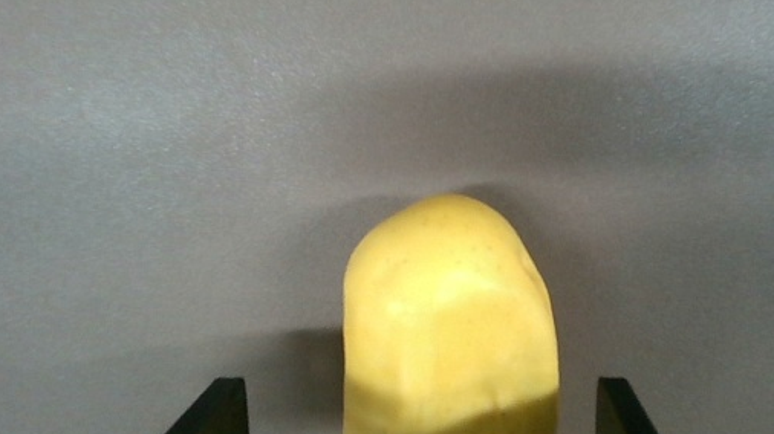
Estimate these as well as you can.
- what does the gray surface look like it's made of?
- smooth plastic, it seems
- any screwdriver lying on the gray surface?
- no, no screwdriver
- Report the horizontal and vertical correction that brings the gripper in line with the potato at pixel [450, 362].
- Right 0.008 m / up 0.031 m
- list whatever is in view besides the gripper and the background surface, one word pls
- potato
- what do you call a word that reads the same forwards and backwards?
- a palindrome
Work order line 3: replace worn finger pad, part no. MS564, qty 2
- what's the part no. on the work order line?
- MS564
